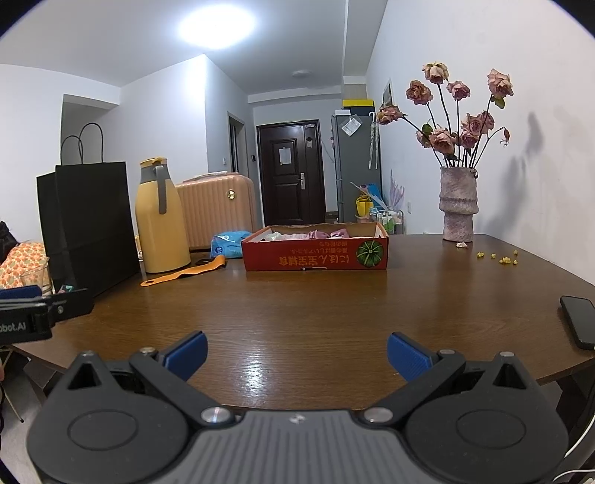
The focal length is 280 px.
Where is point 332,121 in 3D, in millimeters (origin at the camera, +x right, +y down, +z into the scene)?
(417, -1809, 3044)

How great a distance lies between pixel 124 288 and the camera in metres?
0.583

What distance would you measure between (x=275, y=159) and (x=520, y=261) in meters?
4.846

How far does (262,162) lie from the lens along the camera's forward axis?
488.3cm

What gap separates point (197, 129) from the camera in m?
2.730

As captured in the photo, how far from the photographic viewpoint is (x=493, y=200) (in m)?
0.825

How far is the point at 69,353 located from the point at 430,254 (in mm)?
806

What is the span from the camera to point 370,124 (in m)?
2.952

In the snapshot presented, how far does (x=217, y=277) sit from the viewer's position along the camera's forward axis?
2.015 ft

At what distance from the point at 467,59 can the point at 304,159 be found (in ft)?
14.027

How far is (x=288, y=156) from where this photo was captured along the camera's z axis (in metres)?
4.807

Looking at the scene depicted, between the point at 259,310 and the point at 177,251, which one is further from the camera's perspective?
the point at 177,251

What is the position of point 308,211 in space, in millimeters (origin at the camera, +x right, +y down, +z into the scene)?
(174, -1069, 5075)

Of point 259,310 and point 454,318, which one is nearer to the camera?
point 454,318

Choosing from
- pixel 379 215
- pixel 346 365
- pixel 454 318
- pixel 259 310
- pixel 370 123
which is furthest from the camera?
pixel 370 123

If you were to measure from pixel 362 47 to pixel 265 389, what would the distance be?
136.46 inches

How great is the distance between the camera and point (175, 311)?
451 millimetres

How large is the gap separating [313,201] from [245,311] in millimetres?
4774

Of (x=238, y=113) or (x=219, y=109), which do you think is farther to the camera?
(x=238, y=113)

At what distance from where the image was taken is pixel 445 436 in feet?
0.145

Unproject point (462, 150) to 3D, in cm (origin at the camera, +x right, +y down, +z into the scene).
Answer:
(51.0, -37.0, 69.6)

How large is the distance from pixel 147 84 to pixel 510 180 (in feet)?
12.715

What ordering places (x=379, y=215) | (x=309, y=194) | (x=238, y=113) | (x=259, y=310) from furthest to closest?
(x=309, y=194) > (x=238, y=113) > (x=379, y=215) > (x=259, y=310)
